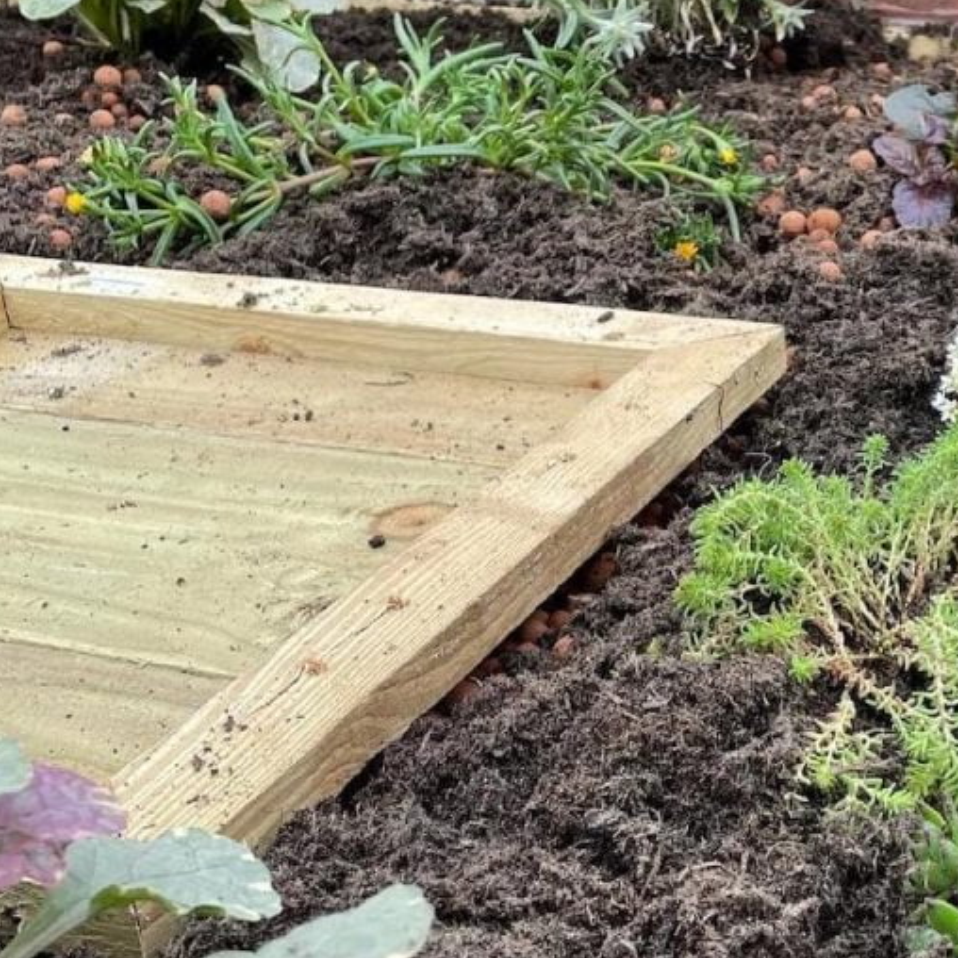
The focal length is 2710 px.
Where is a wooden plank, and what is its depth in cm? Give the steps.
Pixel: (346, 321)
Edge pixels: (2, 287), (732, 334)
Apparent span = sqrt((732 - 2)^2 + (334 - 287)^2) = 732 px
Real span ≈ 33.4 cm
Depth = focal length * real span / apparent span = 2710 * 33.4 / 732 = 123.7 cm
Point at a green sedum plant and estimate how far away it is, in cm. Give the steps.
Pixel: (404, 138)
Edge pixels: (85, 161), (723, 132)
Apparent span = sqrt((723 - 85)^2 + (161 - 132)^2) = 639 px
Real span ≈ 32.6 cm
Depth = focal length * real span / apparent span = 2710 * 32.6 / 639 = 138.3 cm
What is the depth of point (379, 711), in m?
0.968
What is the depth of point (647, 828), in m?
0.932
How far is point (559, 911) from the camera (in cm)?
90.7
